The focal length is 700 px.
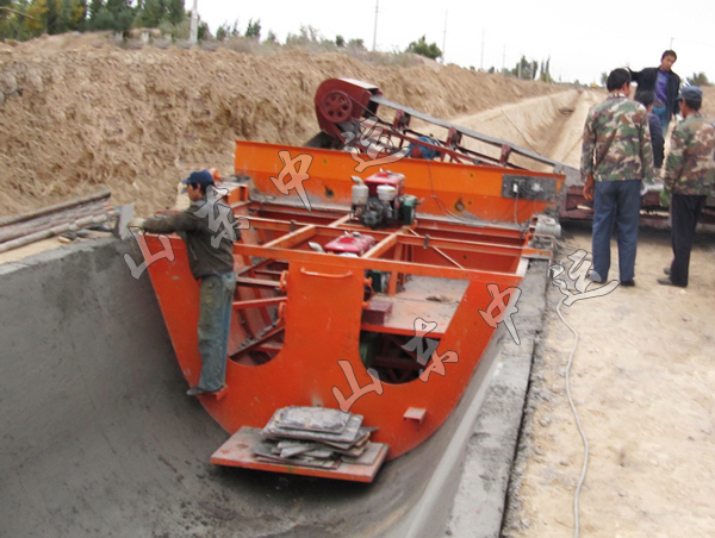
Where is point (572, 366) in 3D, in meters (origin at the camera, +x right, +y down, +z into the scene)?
(1.34, 0.61, 4.41)

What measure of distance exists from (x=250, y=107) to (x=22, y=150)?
4892 mm

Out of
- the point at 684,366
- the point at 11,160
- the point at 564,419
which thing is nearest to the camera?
the point at 564,419

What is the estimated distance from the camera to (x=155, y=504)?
5191mm

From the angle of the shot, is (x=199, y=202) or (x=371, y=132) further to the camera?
(x=371, y=132)

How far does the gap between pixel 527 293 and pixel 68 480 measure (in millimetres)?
3561

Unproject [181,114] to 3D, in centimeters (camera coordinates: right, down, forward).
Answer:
(-329, -288, 1317)

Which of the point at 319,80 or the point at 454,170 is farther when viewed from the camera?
the point at 319,80

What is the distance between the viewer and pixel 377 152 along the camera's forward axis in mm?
8305

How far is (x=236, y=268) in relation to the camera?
6535 millimetres

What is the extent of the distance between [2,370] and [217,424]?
191 cm

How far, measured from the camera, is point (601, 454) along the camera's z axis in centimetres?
342

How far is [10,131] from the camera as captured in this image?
1058 centimetres

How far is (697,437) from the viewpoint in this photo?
12.0 ft

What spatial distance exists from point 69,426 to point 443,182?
14.8 feet

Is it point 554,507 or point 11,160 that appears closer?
point 554,507

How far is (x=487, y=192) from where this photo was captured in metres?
7.61

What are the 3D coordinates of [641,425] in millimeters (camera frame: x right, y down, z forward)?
(1509, 832, 3740)

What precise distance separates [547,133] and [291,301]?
28.5m

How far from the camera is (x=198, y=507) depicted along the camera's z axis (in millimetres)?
5277

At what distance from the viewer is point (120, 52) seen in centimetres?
1312

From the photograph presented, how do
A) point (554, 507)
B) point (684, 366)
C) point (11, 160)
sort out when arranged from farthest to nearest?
point (11, 160)
point (684, 366)
point (554, 507)

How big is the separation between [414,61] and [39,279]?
1208 inches
